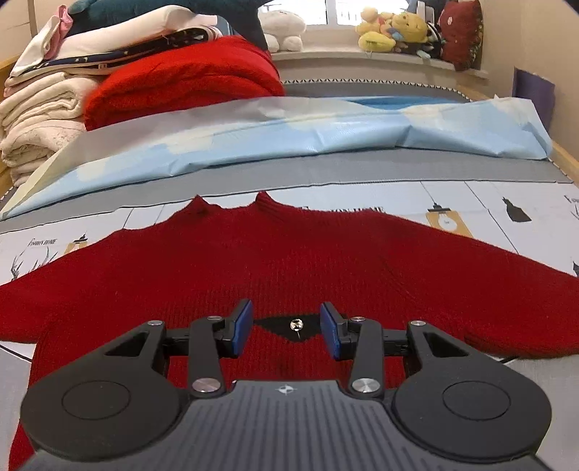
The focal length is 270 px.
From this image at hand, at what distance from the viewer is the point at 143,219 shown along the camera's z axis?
0.422 m

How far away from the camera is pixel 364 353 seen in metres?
0.072

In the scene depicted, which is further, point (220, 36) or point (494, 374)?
point (220, 36)

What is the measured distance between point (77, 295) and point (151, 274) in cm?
13.1

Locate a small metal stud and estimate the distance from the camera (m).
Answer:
(297, 324), 0.252 m

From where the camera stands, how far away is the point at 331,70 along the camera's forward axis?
0.957 meters

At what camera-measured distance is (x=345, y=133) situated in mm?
524

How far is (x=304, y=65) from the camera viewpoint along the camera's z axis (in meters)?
0.948

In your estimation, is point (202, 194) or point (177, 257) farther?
point (202, 194)

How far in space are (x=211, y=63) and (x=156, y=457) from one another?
684 mm

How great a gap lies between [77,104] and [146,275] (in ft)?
2.345

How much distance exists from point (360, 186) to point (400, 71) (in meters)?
0.906

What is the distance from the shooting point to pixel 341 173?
0.457m

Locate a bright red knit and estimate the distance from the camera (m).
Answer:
[180, 79], 0.532 m

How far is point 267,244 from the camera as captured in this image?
33.1 centimetres

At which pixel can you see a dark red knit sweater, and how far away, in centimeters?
(289, 261), 30.7 centimeters

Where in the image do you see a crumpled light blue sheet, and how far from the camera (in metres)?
(325, 126), 0.560 metres

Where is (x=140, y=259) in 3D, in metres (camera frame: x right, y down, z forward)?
(-0.198, 0.023, 0.329)

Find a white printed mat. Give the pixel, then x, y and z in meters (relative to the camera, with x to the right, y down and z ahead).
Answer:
(481, 202), at (0.330, -0.068, 0.371)

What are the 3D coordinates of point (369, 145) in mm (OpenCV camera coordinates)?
(168, -197, 511)

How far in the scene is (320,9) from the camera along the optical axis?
1393 millimetres

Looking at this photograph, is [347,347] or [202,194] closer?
[347,347]
